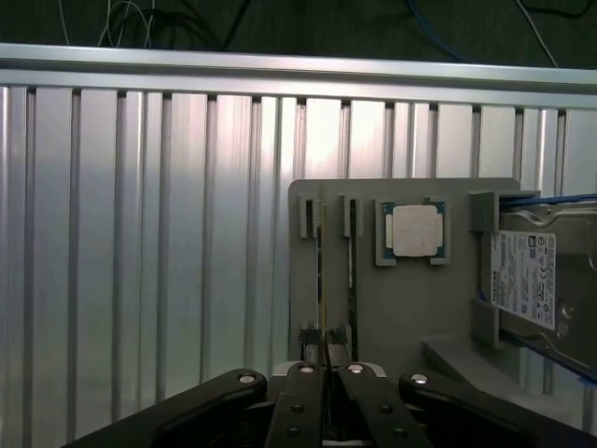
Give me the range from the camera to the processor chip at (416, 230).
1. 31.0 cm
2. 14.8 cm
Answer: 1
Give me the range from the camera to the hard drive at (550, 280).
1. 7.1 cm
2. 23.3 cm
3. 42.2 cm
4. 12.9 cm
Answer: 2
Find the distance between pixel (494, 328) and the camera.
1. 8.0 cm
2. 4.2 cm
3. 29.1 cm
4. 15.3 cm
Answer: 3
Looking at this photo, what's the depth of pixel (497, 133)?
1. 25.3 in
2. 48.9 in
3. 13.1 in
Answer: 3
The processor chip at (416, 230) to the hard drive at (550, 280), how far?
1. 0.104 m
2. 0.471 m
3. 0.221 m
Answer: 1
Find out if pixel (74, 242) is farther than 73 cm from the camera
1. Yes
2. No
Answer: 2
